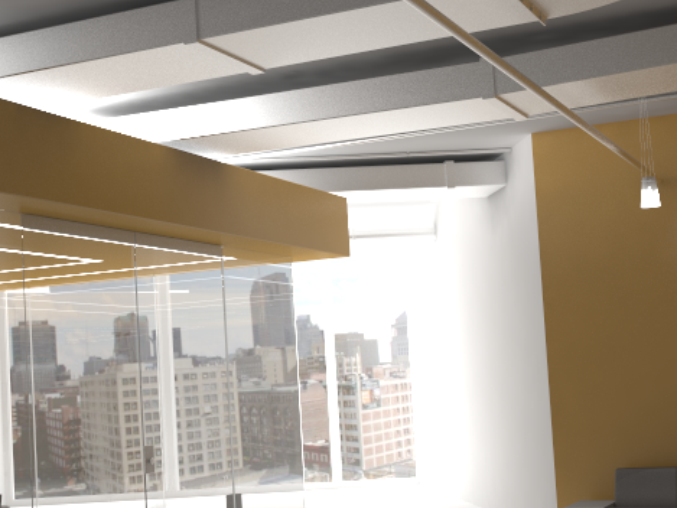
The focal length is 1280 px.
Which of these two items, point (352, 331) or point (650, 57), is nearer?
point (650, 57)

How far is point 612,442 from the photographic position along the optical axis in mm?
14110

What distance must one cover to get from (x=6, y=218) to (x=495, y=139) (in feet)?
22.2

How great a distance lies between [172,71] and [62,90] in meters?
0.94

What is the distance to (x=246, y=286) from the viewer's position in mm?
13663

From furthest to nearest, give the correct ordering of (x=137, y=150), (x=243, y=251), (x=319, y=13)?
1. (x=243, y=251)
2. (x=137, y=150)
3. (x=319, y=13)

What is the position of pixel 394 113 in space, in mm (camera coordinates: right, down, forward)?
(462, -1172, 10802)

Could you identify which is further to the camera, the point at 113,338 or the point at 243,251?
the point at 243,251

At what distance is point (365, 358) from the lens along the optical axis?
2234cm

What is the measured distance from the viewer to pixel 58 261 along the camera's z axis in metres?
10.5

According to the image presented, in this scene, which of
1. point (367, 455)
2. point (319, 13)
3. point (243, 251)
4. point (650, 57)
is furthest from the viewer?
point (367, 455)

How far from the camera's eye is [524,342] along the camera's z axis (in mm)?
15317

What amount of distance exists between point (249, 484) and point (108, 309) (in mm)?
3077

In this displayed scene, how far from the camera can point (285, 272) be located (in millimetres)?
14619

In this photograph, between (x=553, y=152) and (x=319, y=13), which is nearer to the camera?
(x=319, y=13)

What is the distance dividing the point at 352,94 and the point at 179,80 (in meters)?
1.84

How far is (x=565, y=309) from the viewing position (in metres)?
14.4

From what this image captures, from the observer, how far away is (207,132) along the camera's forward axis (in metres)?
11.3

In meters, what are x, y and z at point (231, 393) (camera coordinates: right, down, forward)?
(-1.10, 1.44, 13.13)

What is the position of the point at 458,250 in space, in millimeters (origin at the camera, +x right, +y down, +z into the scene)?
(1702, -47, 18547)

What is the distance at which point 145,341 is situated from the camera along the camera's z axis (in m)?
11.7

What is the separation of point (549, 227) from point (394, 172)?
212cm

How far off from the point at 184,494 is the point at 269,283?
9.80 feet
